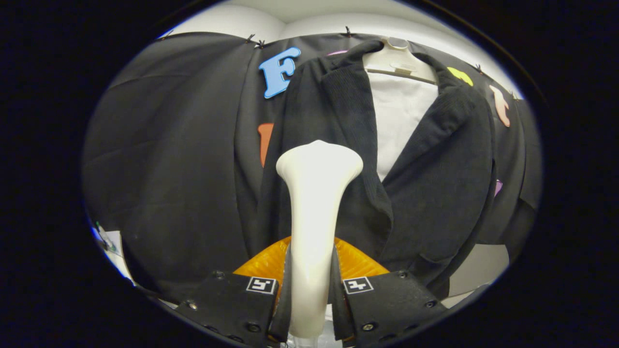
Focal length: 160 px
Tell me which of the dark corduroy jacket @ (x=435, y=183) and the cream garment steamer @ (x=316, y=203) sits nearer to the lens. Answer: The cream garment steamer, by the look of it.
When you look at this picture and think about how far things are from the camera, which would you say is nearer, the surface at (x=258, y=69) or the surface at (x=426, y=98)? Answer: The surface at (x=426, y=98) is in front.
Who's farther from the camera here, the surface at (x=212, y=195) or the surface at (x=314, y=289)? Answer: The surface at (x=212, y=195) sits farther back.
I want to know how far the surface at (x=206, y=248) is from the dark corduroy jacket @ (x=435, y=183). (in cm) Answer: Roughly 102.8 cm in a straight line.
